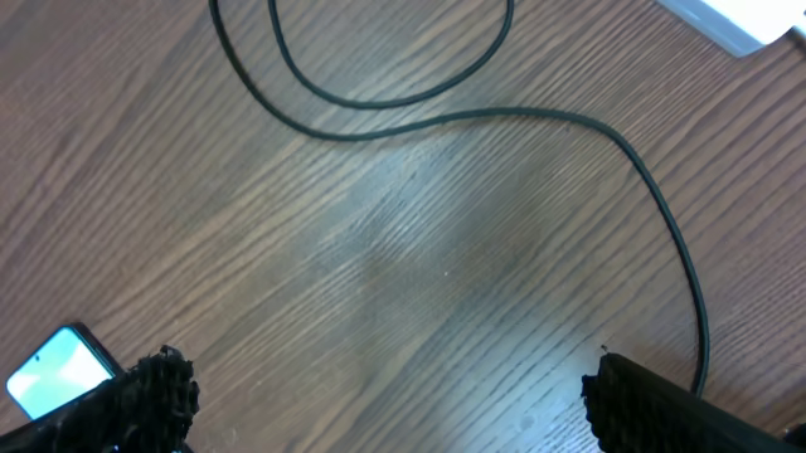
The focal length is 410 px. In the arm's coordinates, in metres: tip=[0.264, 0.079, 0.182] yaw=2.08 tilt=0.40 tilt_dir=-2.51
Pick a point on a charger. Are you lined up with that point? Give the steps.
Charger: at (746, 24)
Where the gripper would land: (415, 267)
Error right in the image ≈ 0.198 m
Error up in the image ≈ 0.151 m
Image right, in the arm's axes = (cos(yaw), sin(yaw)) = (cos(2.08), sin(2.08)) = (-0.487, 0.873)
Image up, in the arm's axes = (-sin(yaw), cos(yaw)) = (-0.873, -0.487)
Move = error right · image right + error up · image up = 0.198 · (-0.487, 0.873) + 0.151 · (-0.873, -0.487) = (-0.228, 0.099) m
Goal = tip + move = (0.264, 0.079) + (-0.228, 0.099) = (0.036, 0.178) m
Distance to move = √((-0.228)² + 0.099²) = 0.249 m
Lined up (within 0.02 m)? 0.249 ≥ 0.02, so no
